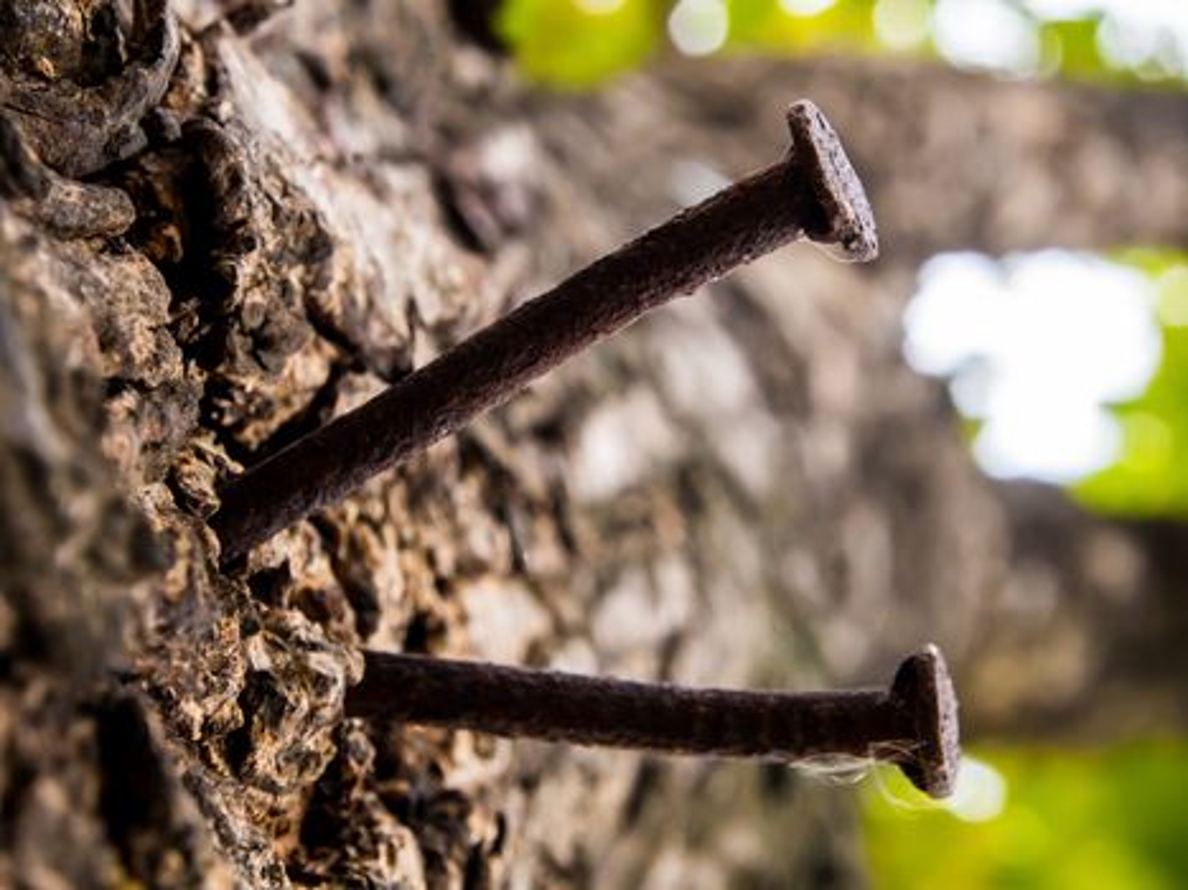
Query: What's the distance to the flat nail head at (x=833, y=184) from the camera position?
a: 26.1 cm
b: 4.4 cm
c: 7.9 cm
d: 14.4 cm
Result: d
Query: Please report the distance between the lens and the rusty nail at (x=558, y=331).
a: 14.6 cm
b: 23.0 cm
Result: a
